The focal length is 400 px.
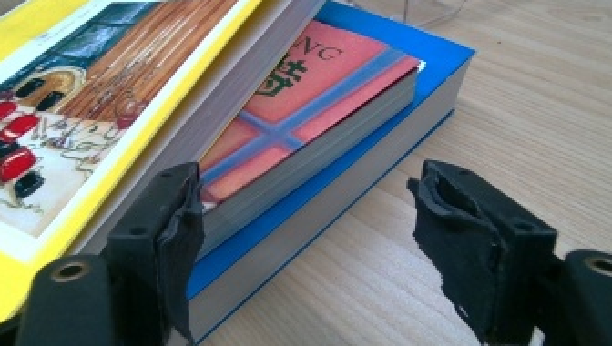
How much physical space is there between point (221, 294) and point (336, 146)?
0.063 meters

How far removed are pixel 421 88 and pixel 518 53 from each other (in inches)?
4.08

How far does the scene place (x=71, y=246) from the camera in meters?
0.091

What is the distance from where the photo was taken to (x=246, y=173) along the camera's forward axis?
0.122 metres

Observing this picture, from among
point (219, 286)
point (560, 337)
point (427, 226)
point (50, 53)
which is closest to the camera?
point (560, 337)

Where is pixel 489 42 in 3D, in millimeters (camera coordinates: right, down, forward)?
(108, -77, 240)

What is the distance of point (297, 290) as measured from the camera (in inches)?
5.92

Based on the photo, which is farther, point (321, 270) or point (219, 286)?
point (321, 270)

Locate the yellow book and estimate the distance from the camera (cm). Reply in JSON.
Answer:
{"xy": [28, 122], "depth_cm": 12.4}

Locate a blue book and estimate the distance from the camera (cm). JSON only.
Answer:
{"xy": [436, 79], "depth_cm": 16.7}

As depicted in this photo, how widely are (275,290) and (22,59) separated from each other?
140 mm

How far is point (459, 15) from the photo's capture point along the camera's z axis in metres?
0.260

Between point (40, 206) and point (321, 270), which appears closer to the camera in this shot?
point (40, 206)

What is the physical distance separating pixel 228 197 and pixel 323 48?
0.254 feet

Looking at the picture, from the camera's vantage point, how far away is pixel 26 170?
109mm

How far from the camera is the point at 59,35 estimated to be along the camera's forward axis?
0.163 meters

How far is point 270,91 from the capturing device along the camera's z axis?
0.483 feet

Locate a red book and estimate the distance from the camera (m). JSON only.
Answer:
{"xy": [301, 95], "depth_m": 0.143}

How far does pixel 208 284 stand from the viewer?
4.73 inches

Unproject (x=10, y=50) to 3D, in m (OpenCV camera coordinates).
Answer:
(-0.128, -0.053, 0.159)
